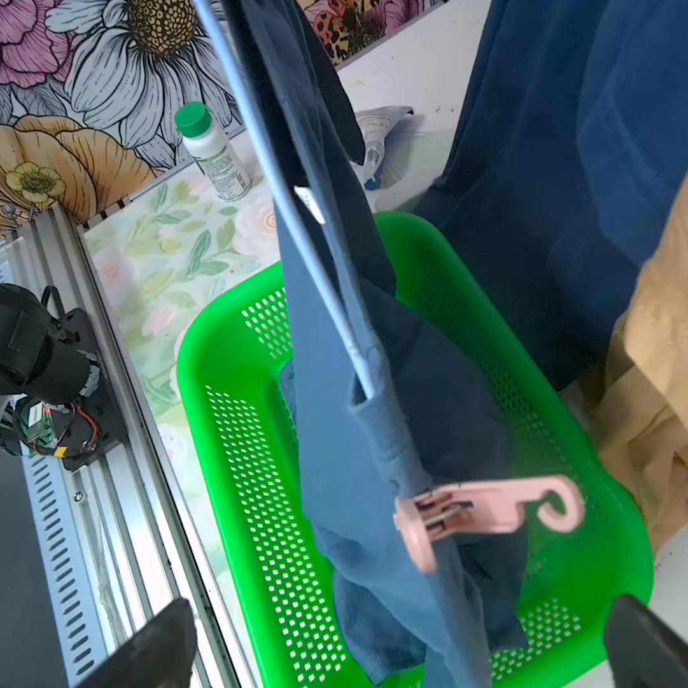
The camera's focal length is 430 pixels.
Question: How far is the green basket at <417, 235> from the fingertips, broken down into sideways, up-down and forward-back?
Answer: right 1.2 cm, up 1.5 cm and forward 34.7 cm

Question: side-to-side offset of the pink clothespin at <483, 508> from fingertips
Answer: right 2.4 cm

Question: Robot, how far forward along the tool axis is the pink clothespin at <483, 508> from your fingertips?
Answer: 3.7 cm

